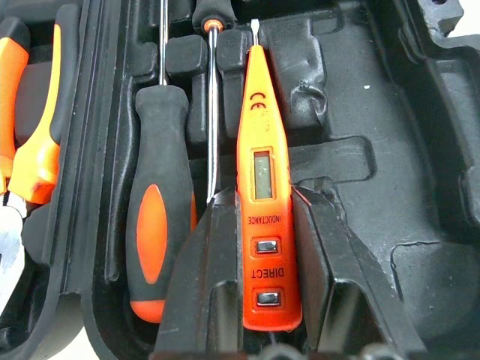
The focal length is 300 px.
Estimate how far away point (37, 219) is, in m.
0.110
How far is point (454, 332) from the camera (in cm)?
9.4
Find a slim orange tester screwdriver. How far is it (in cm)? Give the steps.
Position in the image: (263, 181)
Endpoints: (237, 176), (288, 174)
Size in pixels = √((288 − 237)² + (176 − 174)²) = 51 px
Real size ≈ 1.6 cm
Distance from the camera = focal length × real size ÷ size in pixels = 300 × 1.6 ÷ 51 = 9.4 cm
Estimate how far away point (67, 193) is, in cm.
10.8
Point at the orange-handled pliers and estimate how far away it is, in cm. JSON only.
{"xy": [36, 159], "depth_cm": 11.7}
